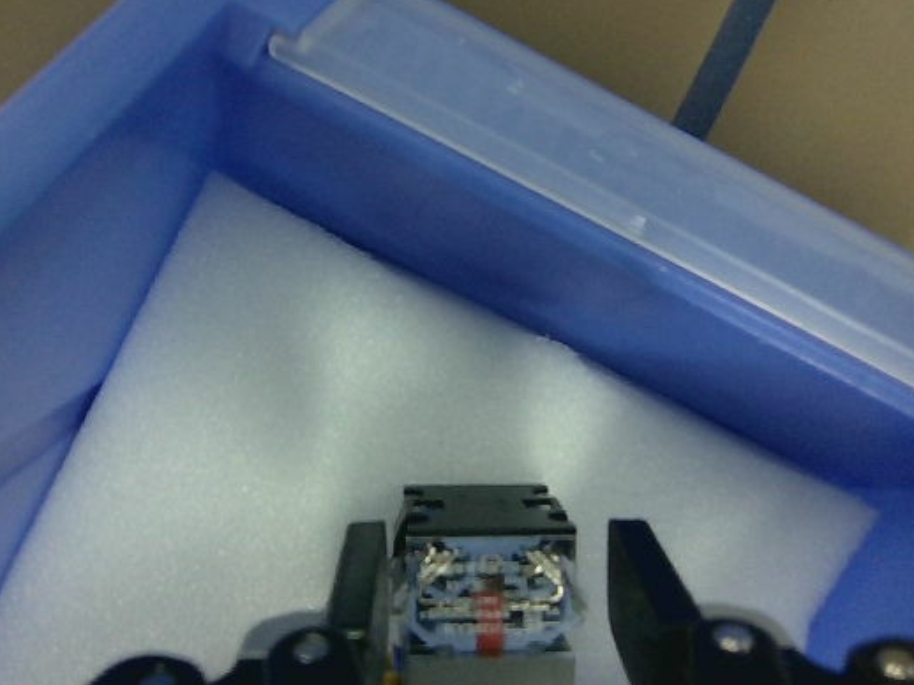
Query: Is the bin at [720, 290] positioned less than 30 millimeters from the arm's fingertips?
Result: no
